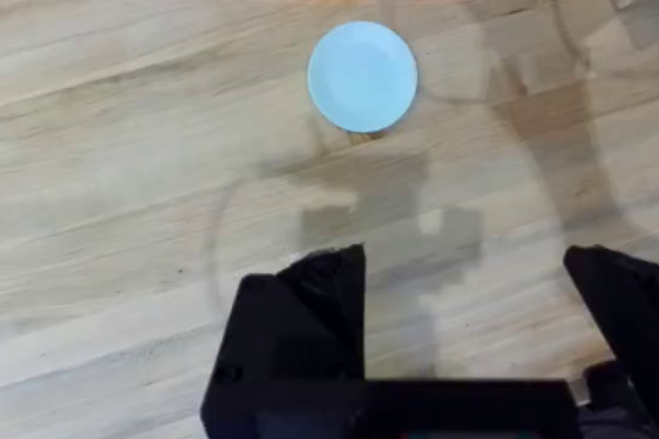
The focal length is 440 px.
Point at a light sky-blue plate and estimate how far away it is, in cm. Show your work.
Position in the image: (361, 61)
Edges: (308, 77), (416, 77)
Apparent span = 416 − 308 = 108 px
Physical span ≈ 11.4 cm
Distance from the camera = focal length × physical span / apparent span = 440 × 11.4 / 108 = 46.4 cm
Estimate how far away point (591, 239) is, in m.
0.503
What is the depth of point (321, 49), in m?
0.462
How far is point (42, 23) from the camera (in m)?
0.447
